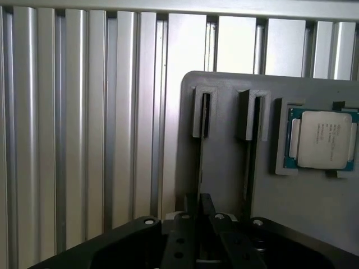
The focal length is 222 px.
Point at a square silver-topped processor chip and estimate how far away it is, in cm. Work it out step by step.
Pixel: (321, 139)
Opposite edges: (323, 168), (328, 111)
Span in pixels = √((328 − 323)² + (168 − 111)²) = 57 px
Physical span ≈ 4.3 cm
Distance = focal length × physical span ÷ span in pixels = 222 × 4.3 ÷ 57 = 16.7 cm
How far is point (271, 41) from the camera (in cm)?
17.6
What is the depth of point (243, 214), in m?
0.176
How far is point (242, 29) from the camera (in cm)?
17.5
